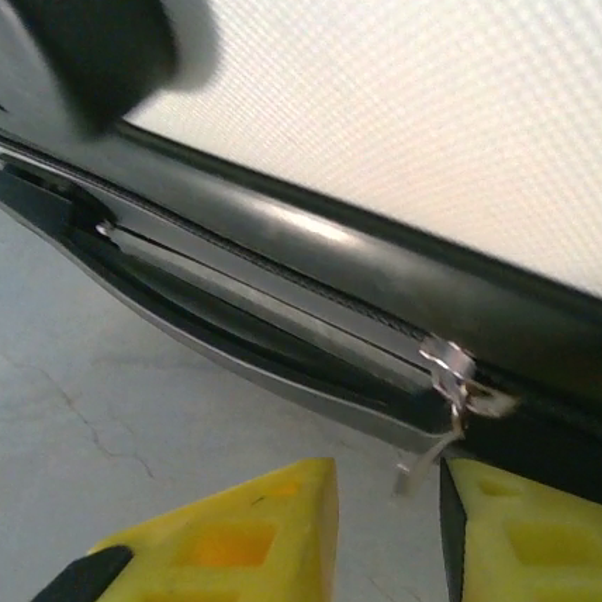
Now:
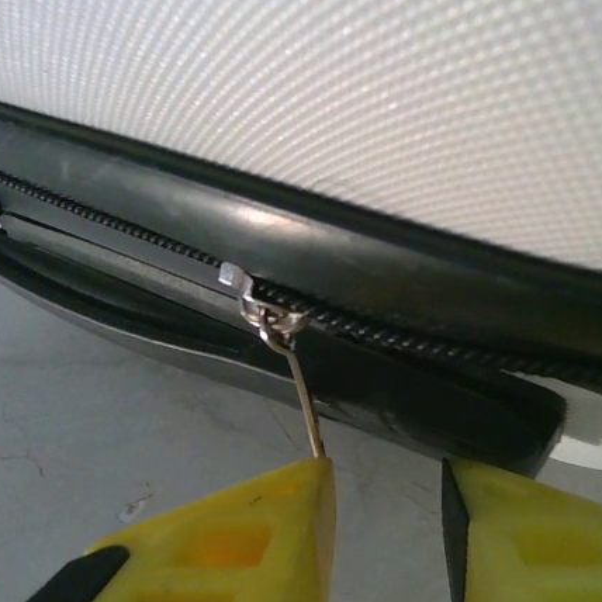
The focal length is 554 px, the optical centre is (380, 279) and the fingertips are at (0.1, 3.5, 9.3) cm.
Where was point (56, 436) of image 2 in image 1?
[163, 438]
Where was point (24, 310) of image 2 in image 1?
[127, 310]
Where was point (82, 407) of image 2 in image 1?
[187, 411]
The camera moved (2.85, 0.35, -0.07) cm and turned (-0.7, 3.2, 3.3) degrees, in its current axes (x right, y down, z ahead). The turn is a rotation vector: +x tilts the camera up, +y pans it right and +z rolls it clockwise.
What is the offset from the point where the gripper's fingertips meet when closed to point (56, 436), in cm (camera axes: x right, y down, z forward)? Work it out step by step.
Same point in image 1: (163, 438)
Lens distortion: small
Corrected for the turn = (163, 438) rotated by (0.7, -3.2, -3.3) degrees = (137, 448)
Parallax in x = 137 - 56 = 81 px
Pixels from centre = 137 - 380 = -243 px
Depth = (focal length × move right - pixels from centre × move ahead) / parallax = (554 × 2.85 - (-243) × (-0.07)) / 81 = (1578.9 - 17.01) / 81 = 1561.89 / 81 = 19.3 cm
Right of the camera ≈ -11.4 cm
Down from the camera ≈ 5.6 cm
Offset = (right, down, depth) - fingertips = (-11.4, 5.6, 19.3) - (0.1, 3.5, 9.3) = (-11.5, 2.1, 10.0) cm
Is that point where the fingertips would close? no
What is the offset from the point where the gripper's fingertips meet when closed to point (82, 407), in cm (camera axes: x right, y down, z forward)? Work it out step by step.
Same point in image 1: (187, 411)
Lens distortion: small
Corrected for the turn = (187, 411) rotated by (0.7, -3.2, -3.3) degrees = (160, 419)
Parallax in x = 160 - 82 = 78 px
Pixels from centre = 160 - 380 = -220 px
Depth = (focal length × move right - pixels from centre × move ahead) / parallax = (554 × 2.85 - (-220) × (-0.07)) / 78 = (1578.9 - 15.4) / 78 = 1563.5 / 78 = 20.0 cm
Right of the camera ≈ -10.9 cm
Down from the camera ≈ 4.7 cm
Offset = (right, down, depth) - fingertips = (-10.9, 4.7, 20.0) - (0.1, 3.5, 9.3) = (-11.0, 1.2, 10.7) cm
Is that point where the fingertips would close? no
